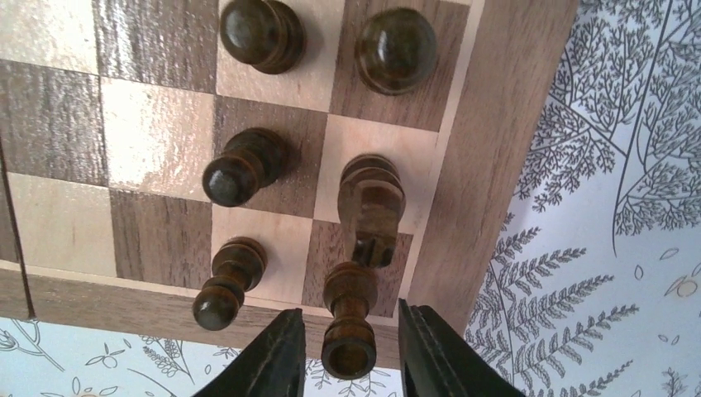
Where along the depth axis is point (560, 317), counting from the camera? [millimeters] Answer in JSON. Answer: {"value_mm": 145}
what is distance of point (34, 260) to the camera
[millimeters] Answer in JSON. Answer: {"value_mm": 110}
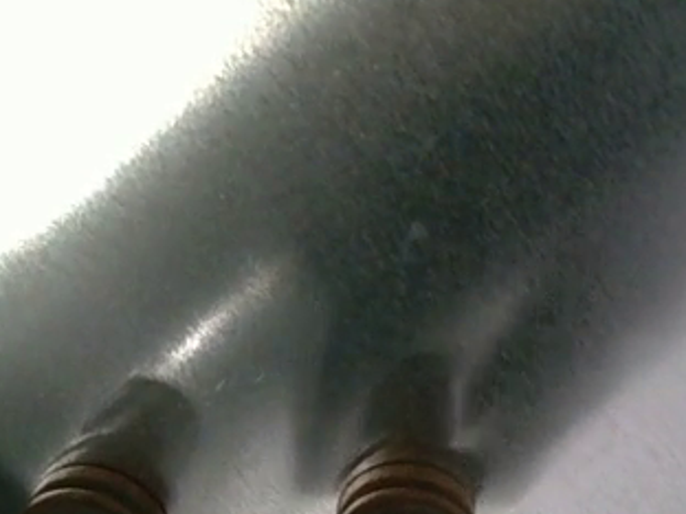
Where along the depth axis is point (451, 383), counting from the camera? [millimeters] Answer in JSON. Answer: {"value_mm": 101}
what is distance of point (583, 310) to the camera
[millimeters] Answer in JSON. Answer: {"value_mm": 96}
